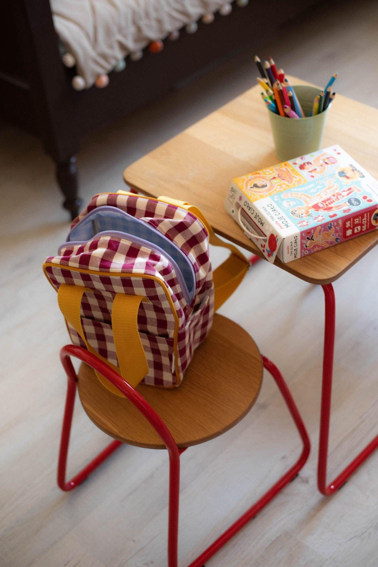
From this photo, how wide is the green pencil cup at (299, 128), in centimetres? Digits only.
9.5

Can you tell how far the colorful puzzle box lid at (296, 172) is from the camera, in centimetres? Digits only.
140.6

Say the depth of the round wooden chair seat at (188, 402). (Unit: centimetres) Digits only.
135.1

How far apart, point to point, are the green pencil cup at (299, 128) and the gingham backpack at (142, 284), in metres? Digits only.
0.417

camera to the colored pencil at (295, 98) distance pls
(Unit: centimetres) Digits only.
143.7

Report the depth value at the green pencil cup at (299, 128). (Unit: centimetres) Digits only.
144.6

